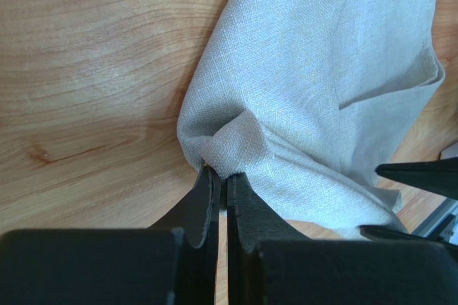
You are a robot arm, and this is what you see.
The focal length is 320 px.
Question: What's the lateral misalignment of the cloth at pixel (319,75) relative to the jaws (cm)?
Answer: 5.7 cm right

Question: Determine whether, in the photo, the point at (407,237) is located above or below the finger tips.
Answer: below

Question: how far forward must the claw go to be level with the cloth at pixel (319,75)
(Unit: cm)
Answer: 7.0 cm

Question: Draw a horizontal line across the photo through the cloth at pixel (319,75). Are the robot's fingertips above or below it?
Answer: below

